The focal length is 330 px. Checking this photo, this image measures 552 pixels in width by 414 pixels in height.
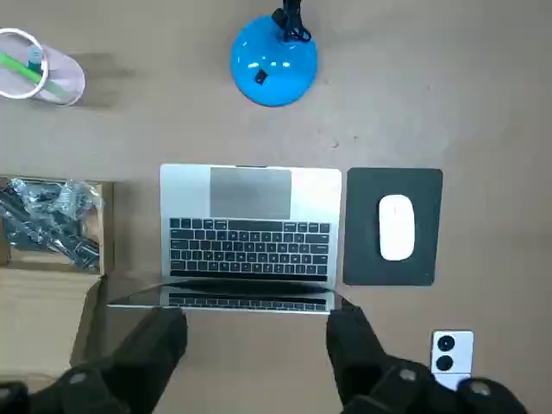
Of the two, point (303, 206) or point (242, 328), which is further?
point (242, 328)

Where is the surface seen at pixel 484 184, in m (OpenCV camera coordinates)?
(0.353, -0.045, 0.569)

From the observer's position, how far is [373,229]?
580mm

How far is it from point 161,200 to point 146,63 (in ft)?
0.738

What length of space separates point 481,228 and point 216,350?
524mm

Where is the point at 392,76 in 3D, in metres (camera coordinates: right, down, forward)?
(0.185, -0.220, 0.542)

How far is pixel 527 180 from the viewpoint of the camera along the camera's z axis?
0.567 meters

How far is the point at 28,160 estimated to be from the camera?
562 millimetres

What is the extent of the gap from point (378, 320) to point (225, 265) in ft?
0.965

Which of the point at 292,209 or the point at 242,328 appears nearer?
the point at 292,209

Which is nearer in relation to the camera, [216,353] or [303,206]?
[303,206]

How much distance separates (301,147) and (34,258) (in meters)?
0.506

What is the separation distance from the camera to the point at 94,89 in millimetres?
545

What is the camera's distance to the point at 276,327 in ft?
1.990

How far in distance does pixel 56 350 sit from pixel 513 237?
0.778 metres

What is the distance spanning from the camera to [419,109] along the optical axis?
55.0 cm

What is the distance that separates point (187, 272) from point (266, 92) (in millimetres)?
334

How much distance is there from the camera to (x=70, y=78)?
51.4cm

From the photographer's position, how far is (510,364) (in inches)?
24.31

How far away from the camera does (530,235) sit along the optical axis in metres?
0.582

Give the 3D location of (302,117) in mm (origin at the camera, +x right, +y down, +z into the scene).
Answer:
(39, -154, 552)
